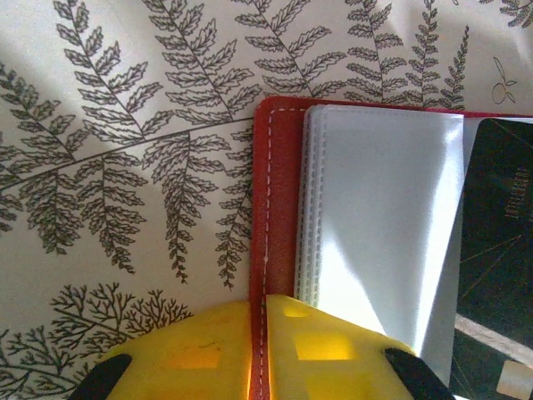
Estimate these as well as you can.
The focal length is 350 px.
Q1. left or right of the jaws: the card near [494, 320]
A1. Right, no doubt.

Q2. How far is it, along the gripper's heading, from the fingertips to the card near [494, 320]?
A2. 8 millimetres ahead.

